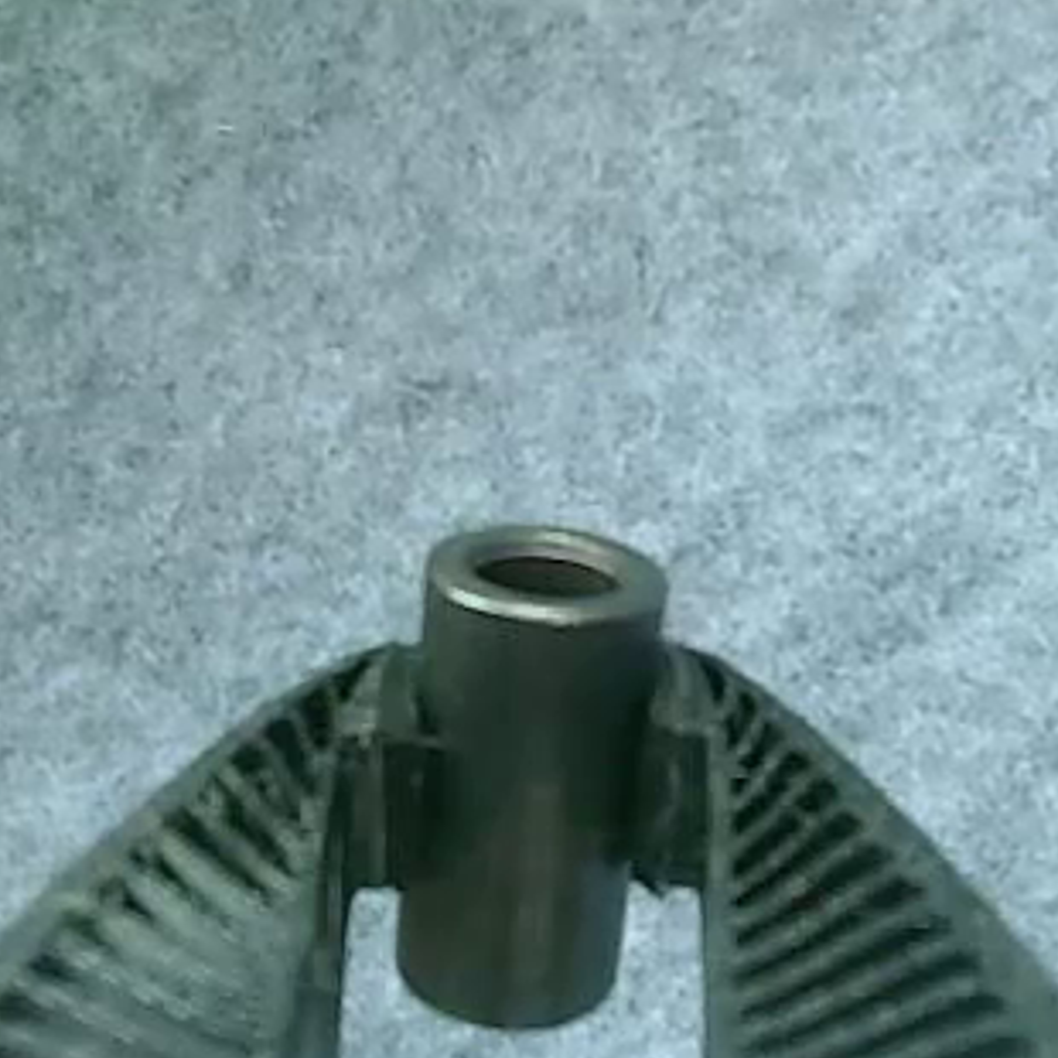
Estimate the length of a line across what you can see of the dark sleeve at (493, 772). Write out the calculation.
True size ~ 1.8 cm
Endpoints: (412, 761), (642, 794)
Apparent size = sqrt((642 - 412)**2 + (794 - 761)**2) = 232 px
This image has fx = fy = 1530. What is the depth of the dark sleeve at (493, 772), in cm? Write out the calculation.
Depth = focal length * true size / apparent size = 1530 * 1.8 / 232 = 11.9 cm
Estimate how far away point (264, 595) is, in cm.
21.1
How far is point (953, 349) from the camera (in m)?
0.193
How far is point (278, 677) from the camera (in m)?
0.207
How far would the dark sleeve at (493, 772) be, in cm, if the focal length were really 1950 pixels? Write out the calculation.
Depth = focal length * true size / apparent size = 1950 * 1.8 / 232 = 15.1 cm
